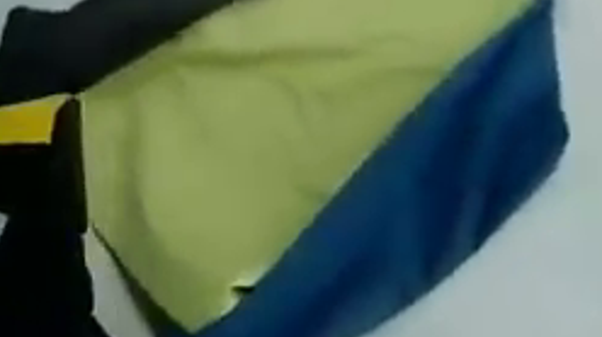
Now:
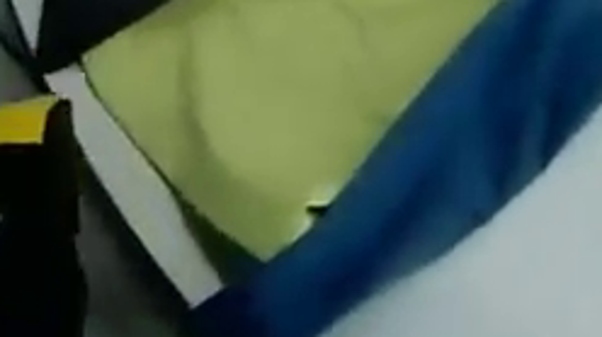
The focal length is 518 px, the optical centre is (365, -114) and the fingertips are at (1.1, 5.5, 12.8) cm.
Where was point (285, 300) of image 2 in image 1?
out of view
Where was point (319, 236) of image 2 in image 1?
[246, 312]
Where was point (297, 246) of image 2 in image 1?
[223, 321]
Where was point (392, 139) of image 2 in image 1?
[326, 216]
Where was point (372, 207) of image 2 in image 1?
[303, 283]
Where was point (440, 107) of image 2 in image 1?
[377, 185]
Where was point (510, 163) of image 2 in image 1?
[443, 244]
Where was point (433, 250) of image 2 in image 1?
[364, 326]
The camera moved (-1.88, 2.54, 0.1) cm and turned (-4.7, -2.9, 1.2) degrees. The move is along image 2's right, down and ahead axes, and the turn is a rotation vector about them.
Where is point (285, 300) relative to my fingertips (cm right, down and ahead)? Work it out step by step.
Same point in image 1: out of view, so can't triangulate
Depth by eye ≈ 15.0 cm
Right of the camera ≈ -3.1 cm
Down from the camera ≈ 16.0 cm
Offset = (right, down, depth) - fingertips = (-3.1, 16.0, 15.0) - (1.1, 5.5, 12.8) = (-4.2, 10.5, 2.2) cm
Between the fingers? no
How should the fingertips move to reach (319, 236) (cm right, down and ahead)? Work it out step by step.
Same point in image 1: (246, 312)
Lens distortion: too large to triangulate
Depth by eye ≈ 17.1 cm
Right of the camera ≈ -1.8 cm
Down from the camera ≈ 13.9 cm
Offset = (right, down, depth) - fingertips = (-1.8, 13.9, 17.1) - (1.1, 5.5, 12.8) = (-2.9, 8.4, 4.3) cm
Between the fingers? no
